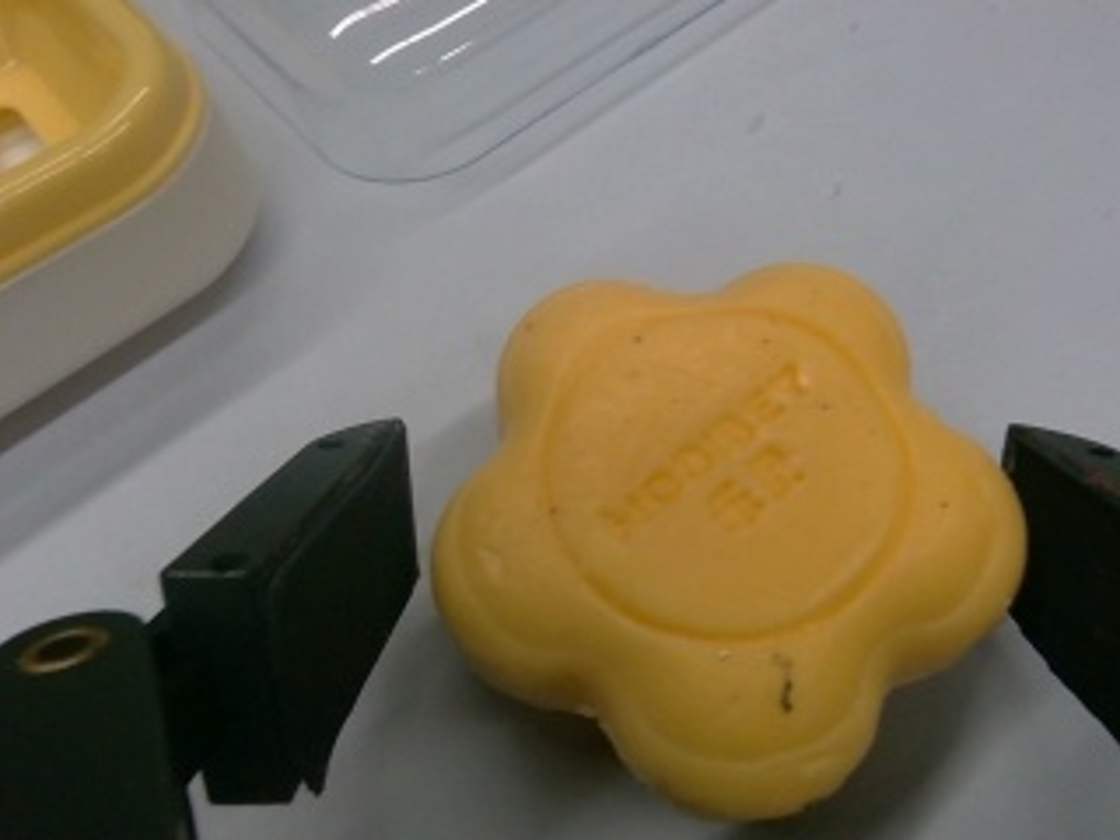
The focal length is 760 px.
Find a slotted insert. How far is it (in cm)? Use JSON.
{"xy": [43, 159], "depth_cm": 10.0}
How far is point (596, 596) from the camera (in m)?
0.075
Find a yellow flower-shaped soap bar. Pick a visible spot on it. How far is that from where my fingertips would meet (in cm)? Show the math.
Where the fingertips would meet: pixel (691, 470), depth ≈ 11.4 cm
Yellow flower-shaped soap bar: pixel (726, 526), depth ≈ 7.7 cm
Ahead = object depth - fingertip depth = 7.7 - 11.4 = -3.7 cm
Right of the fingertips ≈ 0.0 cm
Down from the fingertips ≈ 0.3 cm
Total distance = √(ahead² + right² + down²) = √((-3.7)² + 0.0² + 0.3²) = 3.7 cm
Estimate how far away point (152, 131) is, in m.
0.107
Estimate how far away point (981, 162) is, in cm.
14.3
